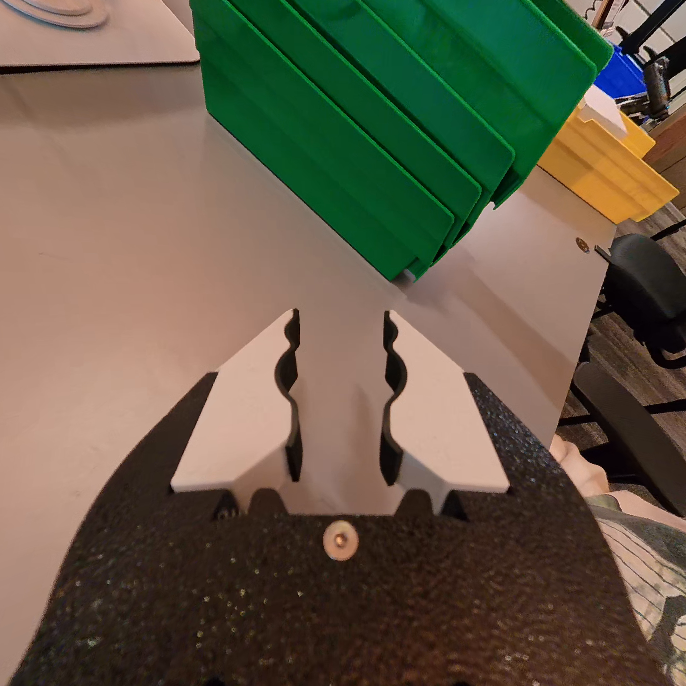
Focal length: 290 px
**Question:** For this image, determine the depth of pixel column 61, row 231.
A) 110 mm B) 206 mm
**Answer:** B) 206 mm

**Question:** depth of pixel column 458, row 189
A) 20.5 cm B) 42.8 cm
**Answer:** A) 20.5 cm

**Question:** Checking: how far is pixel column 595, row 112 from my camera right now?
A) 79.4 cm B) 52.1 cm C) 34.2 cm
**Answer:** B) 52.1 cm

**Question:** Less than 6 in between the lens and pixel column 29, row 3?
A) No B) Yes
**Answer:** A) No

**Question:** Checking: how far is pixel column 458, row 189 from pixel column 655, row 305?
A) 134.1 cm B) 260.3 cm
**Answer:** A) 134.1 cm

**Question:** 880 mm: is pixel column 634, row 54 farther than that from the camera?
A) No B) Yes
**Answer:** B) Yes

